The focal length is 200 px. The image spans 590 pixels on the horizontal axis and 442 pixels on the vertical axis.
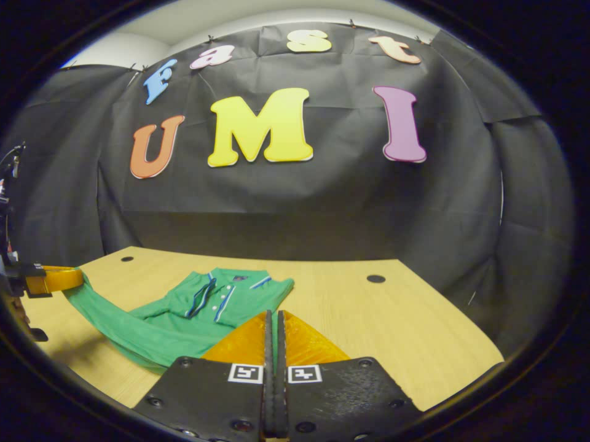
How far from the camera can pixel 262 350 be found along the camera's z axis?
8.2 cm

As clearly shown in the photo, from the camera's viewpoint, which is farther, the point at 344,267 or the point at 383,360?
the point at 344,267

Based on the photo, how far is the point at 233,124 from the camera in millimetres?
578

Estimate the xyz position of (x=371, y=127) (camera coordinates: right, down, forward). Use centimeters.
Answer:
(23.2, -31.2, 49.1)

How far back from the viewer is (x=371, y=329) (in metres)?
0.29

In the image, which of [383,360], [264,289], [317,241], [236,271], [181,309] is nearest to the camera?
[383,360]

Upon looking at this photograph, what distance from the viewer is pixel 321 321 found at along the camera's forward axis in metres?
0.33

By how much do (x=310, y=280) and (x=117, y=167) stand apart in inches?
41.06

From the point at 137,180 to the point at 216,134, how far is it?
431 mm

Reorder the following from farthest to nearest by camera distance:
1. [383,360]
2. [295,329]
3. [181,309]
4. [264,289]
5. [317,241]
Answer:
[317,241]
[264,289]
[181,309]
[383,360]
[295,329]

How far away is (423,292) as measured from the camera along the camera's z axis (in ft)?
1.28

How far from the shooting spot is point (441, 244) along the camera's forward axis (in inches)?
20.12

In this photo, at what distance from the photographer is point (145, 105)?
643mm

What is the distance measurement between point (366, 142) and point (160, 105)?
3.103ft

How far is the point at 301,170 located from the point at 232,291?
41.3cm

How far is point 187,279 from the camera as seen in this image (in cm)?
45.5

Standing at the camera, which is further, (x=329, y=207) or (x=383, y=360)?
(x=329, y=207)

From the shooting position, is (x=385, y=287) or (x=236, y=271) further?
(x=236, y=271)

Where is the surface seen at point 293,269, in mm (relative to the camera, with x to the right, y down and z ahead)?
(-3, 163, 565)

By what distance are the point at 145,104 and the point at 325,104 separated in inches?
37.54

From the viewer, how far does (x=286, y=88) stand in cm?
54.0

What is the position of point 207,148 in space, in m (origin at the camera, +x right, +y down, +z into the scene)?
(-0.300, -0.291, 0.598)

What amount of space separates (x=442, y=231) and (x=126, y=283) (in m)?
0.98
